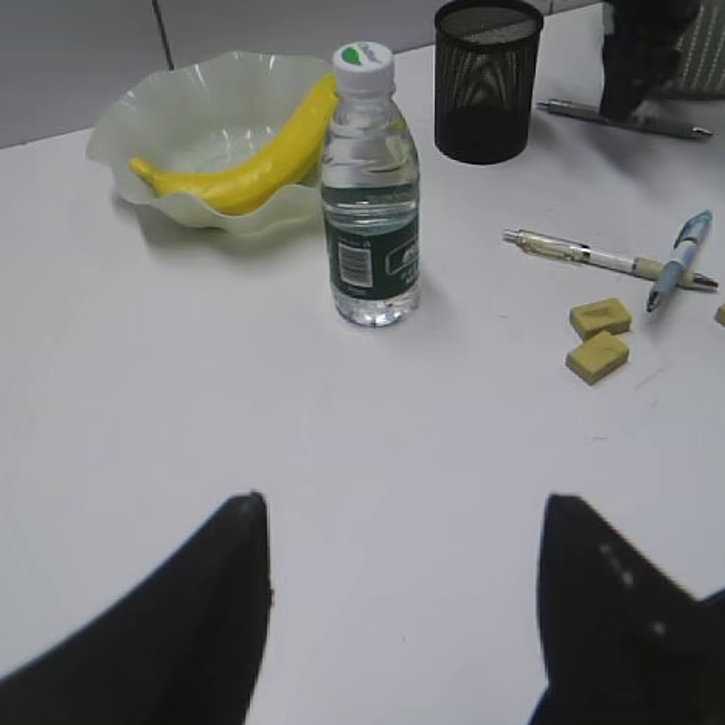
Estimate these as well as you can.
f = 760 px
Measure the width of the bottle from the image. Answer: 5.4 cm
